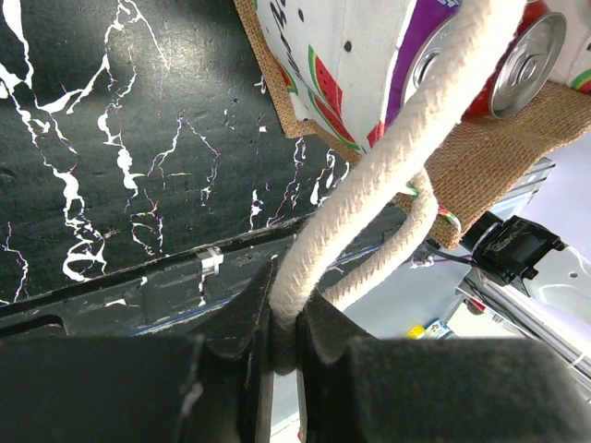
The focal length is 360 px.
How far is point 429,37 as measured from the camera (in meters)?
0.138

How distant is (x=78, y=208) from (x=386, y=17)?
0.673 feet

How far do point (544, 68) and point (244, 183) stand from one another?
204 mm

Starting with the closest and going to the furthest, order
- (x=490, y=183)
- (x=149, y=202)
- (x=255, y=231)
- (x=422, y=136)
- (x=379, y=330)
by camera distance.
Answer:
(x=422, y=136) < (x=490, y=183) < (x=149, y=202) < (x=255, y=231) < (x=379, y=330)

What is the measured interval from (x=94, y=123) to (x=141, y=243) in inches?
3.76

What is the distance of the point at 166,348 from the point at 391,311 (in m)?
0.686

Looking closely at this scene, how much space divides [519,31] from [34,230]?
28.4 centimetres

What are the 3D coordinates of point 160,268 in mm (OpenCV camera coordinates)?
(-104, 36, 293)

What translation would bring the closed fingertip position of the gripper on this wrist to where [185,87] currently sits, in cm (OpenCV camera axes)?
(-6.0, -10.0, 6.4)

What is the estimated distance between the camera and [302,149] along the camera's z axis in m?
0.297

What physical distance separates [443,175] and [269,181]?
5.75 inches

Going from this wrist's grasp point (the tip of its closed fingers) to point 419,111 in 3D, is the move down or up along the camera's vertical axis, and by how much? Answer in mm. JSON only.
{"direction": "up", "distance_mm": 41}

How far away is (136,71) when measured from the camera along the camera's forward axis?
19.4 centimetres

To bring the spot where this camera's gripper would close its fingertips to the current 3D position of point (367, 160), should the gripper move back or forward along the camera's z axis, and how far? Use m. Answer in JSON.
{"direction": "back", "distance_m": 0.072}

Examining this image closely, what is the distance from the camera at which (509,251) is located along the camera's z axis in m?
0.450

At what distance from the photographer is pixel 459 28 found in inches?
2.60

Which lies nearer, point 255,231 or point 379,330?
point 255,231

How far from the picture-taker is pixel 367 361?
0.033m

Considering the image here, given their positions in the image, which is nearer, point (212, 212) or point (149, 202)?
point (149, 202)

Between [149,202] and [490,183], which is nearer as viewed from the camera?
[490,183]

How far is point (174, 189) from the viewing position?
25.1 cm

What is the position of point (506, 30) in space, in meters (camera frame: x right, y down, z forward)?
(0.039, -0.035, 0.064)

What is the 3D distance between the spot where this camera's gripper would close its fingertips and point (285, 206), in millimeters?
181

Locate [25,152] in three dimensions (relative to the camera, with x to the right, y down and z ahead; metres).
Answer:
(-0.138, -0.037, 0.187)

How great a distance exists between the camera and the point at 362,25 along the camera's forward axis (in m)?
0.107

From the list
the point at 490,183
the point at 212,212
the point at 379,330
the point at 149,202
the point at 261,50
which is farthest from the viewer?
the point at 379,330

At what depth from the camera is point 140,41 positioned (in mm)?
186
